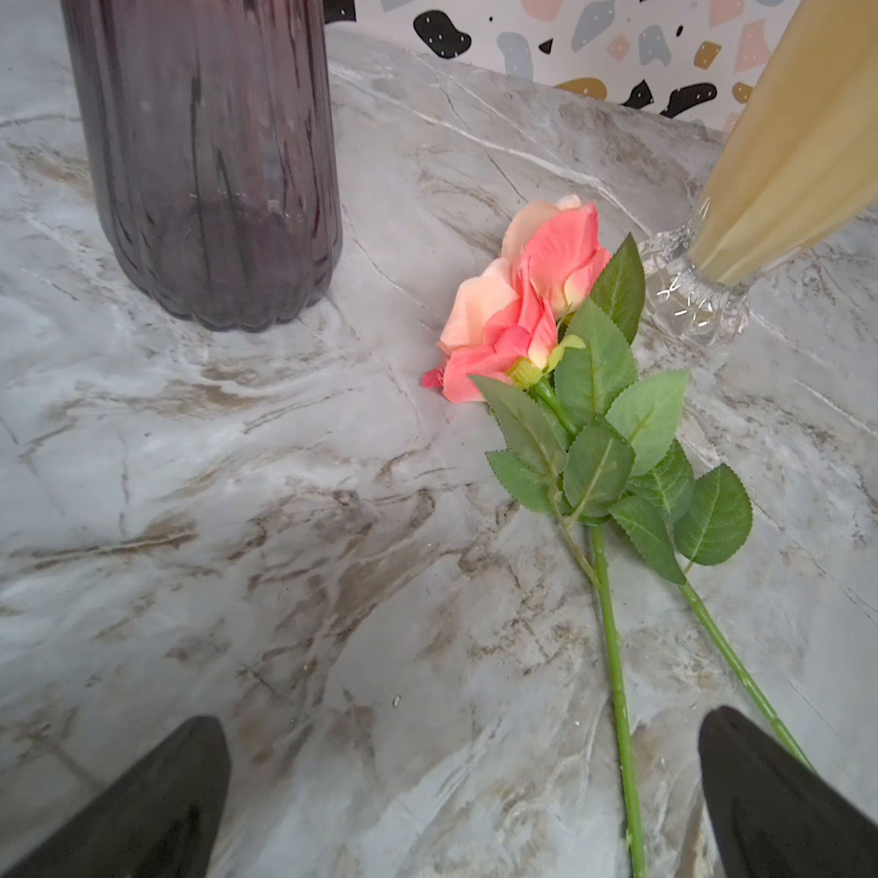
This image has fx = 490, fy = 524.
In the end effector frame, the vertical misalignment between the approach axis and the purple vase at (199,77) is 12 cm up.
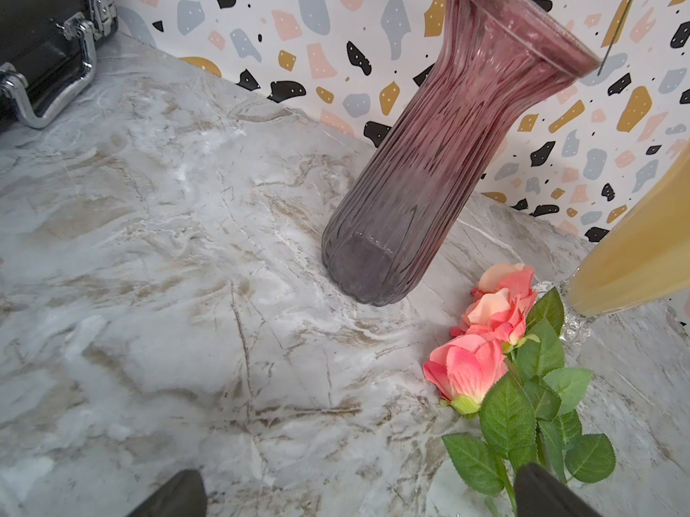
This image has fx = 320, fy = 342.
In the end effector frame, the vertical misalignment between the approach axis and the purple vase is 12 cm up.
